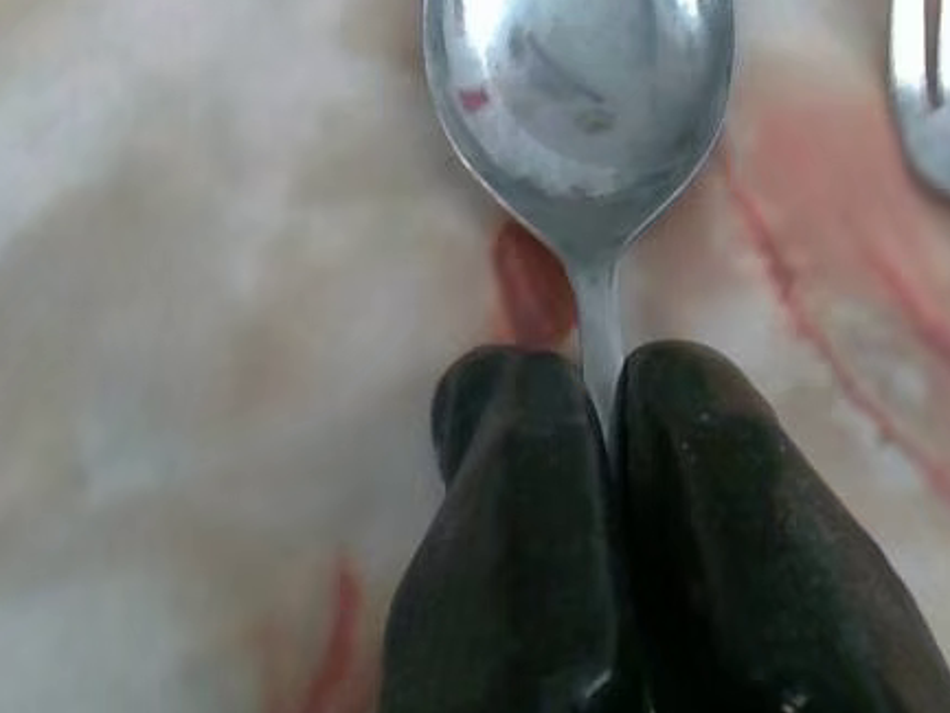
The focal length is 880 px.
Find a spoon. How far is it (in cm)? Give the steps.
Location: (580, 14)
Edge pixels: (450, 144), (711, 144)
Span in pixels = 711 − 450 = 261 px
Actual span ≈ 3.3 cm
Distance from the camera = focal length × actual span / span in pixels = 880 × 3.3 / 261 = 11.1 cm
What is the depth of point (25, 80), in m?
0.109
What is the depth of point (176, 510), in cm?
9.8
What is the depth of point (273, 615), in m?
0.095
